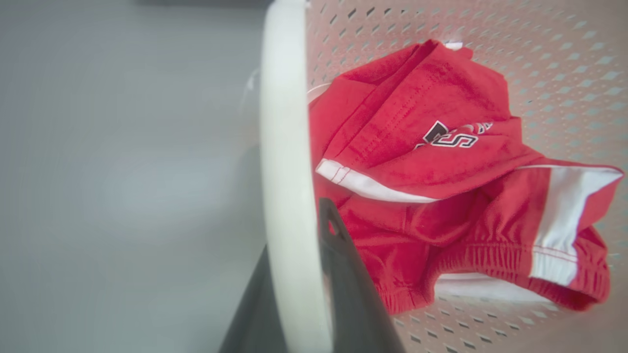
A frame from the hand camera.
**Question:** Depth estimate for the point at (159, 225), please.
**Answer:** about 0.186m

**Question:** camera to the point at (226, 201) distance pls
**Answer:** about 0.196m

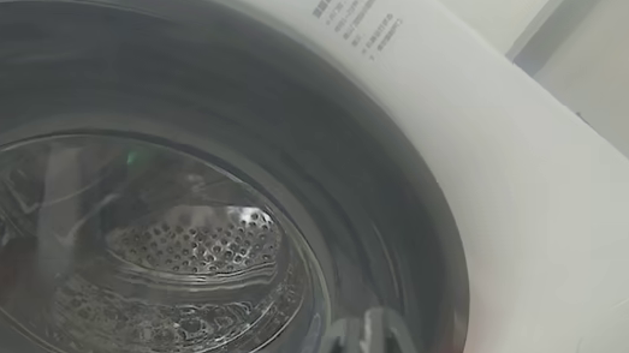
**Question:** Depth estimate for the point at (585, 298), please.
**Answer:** about 0.461m

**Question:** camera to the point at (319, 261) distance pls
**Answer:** about 0.410m

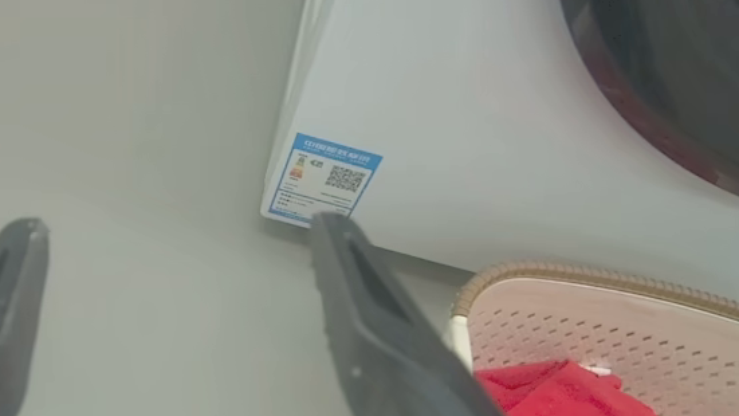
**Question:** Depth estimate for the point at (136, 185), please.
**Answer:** about 0.596m

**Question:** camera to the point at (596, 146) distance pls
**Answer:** about 0.486m

